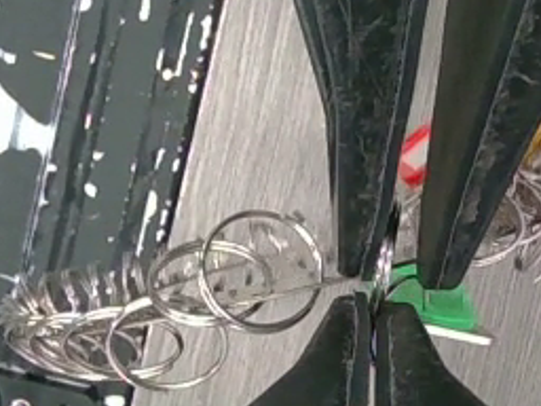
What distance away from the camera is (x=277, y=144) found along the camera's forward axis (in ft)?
1.285

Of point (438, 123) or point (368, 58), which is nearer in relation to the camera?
point (368, 58)

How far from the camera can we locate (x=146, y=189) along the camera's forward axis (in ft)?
1.310

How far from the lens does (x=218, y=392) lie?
0.403m

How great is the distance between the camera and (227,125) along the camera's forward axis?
39.3cm

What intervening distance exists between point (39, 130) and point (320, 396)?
0.328m

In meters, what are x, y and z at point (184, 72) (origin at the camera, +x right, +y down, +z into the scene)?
(-0.038, -0.060, 0.394)

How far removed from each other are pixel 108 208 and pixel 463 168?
297mm

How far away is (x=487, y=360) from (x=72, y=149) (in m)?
0.219

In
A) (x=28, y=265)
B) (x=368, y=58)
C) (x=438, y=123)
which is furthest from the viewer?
(x=28, y=265)

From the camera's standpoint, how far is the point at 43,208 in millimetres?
403

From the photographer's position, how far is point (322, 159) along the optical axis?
0.391m

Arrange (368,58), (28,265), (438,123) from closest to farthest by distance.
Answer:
(368,58) → (438,123) → (28,265)

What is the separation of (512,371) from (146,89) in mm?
218

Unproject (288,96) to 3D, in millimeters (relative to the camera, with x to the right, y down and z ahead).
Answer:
(9, -49, 390)

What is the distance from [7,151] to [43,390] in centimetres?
11.3

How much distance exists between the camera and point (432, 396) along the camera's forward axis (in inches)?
3.75

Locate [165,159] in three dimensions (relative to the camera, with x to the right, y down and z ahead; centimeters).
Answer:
(-4.7, -2.0, 39.7)

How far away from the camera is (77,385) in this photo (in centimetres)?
40.8

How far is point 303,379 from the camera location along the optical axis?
104mm

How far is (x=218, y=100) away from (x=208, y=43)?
27 millimetres
